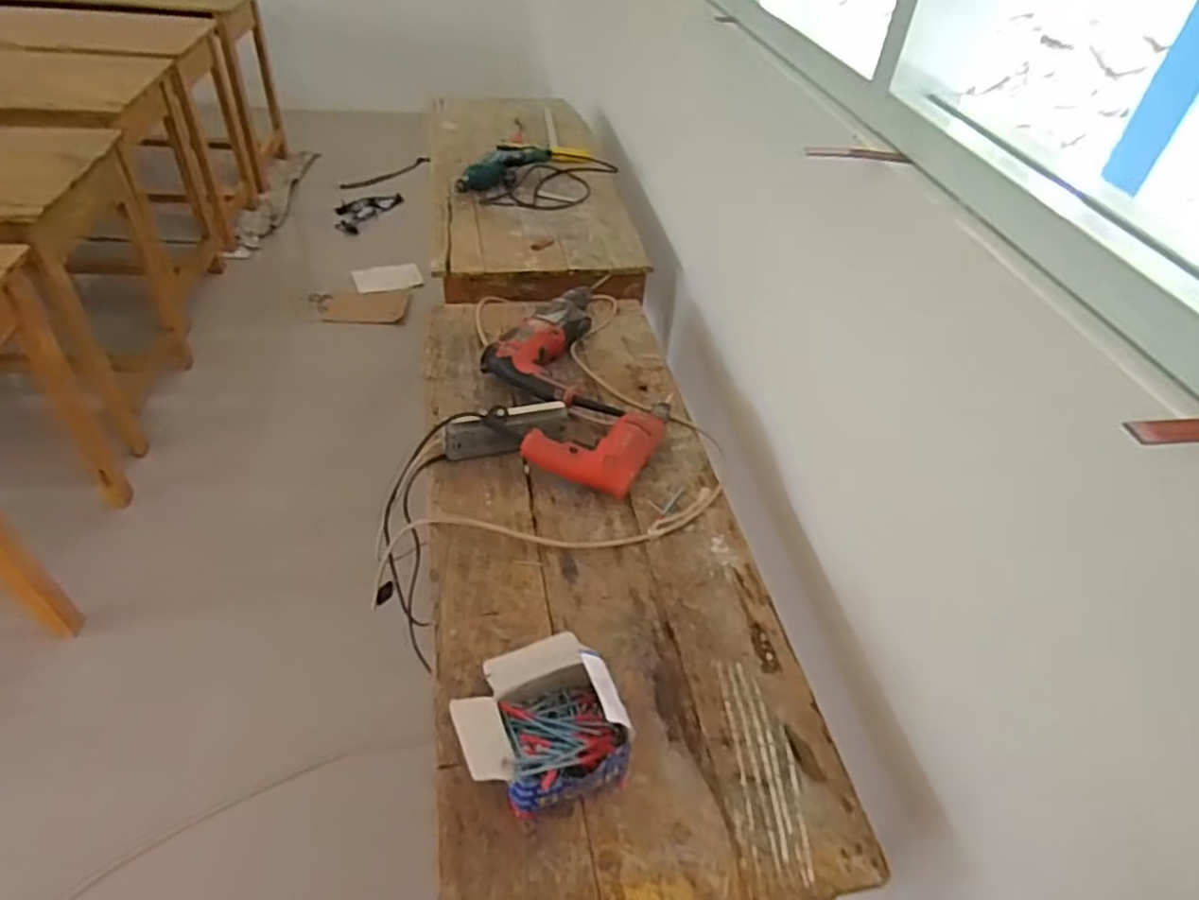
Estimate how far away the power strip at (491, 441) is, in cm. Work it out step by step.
Edges: (444, 441), (568, 417)
Actual size ≈ 19.2 cm
Apparent size = √((568 - 444)² + (441 - 417)²) = 126 px
Focal length ≈ 710 px
Distance = focal length × actual size / apparent size = 710 × 19.2 / 126 = 108.2 cm
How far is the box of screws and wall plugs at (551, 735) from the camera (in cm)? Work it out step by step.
Edges: (464, 758), (622, 699)
Actual size ≈ 17.5 cm
Apparent size = √((622 - 464)² + (758 - 699)²) = 169 px
Distance = focal length × actual size / apparent size = 710 × 17.5 / 169 = 73.5 cm
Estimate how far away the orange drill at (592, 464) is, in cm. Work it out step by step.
Edges: (520, 444), (661, 443)
Actual size ≈ 22.4 cm
Apparent size = √((661 - 520)² + (444 - 443)²) = 141 px
Distance = focal length × actual size / apparent size = 710 × 22.4 / 141 = 112.8 cm
